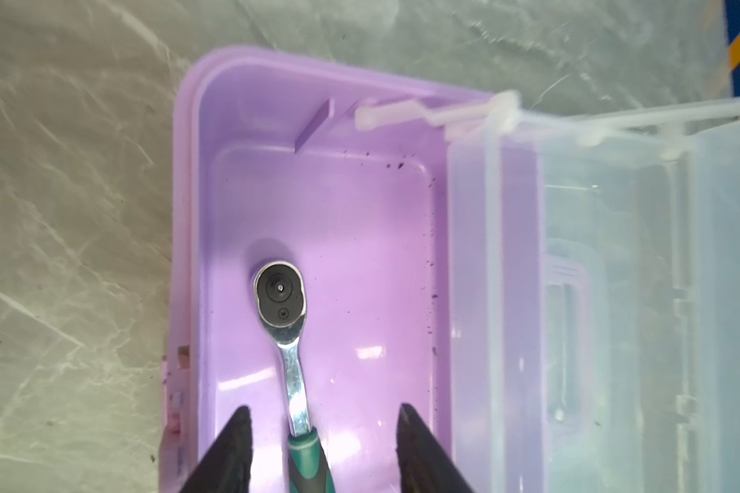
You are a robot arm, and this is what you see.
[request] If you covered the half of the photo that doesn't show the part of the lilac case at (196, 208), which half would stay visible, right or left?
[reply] left
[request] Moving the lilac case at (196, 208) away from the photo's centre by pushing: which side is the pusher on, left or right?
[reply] right
